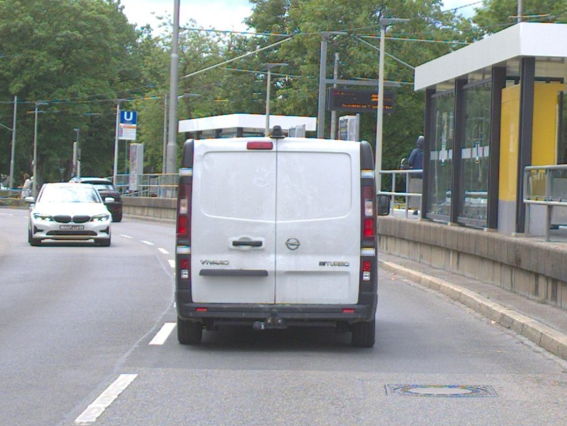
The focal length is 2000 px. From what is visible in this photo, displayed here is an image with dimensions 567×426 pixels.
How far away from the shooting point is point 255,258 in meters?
17.5

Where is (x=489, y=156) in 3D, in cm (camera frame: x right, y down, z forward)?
(316, -86, 3076)

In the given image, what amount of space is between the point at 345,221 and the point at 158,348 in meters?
2.07

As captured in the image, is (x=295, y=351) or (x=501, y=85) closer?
(x=295, y=351)

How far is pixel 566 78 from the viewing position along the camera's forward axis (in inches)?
1121

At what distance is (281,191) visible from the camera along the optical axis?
1755cm

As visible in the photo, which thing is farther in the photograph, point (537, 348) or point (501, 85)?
point (501, 85)

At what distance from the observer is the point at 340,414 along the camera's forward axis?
43.4 feet

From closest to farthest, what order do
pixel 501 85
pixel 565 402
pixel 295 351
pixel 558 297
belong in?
pixel 565 402 → pixel 295 351 → pixel 558 297 → pixel 501 85

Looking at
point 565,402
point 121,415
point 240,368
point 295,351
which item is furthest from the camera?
point 295,351

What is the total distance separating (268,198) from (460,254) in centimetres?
1537

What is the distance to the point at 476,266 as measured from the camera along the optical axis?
30.9m

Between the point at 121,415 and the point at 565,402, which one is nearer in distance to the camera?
the point at 121,415

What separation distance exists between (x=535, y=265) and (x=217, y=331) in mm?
7149

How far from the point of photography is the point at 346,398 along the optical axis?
1429 cm

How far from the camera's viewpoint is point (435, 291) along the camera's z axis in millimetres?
28935

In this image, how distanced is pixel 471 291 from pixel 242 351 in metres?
9.03

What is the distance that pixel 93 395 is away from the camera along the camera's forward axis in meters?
14.2

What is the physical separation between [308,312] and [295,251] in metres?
0.53

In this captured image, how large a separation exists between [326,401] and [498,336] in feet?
21.6

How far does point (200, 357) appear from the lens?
57.0ft

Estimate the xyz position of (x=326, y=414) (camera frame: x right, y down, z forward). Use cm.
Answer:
(28, 131, 1319)

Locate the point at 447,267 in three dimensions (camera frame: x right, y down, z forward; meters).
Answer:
(2.73, 0.90, 33.43)
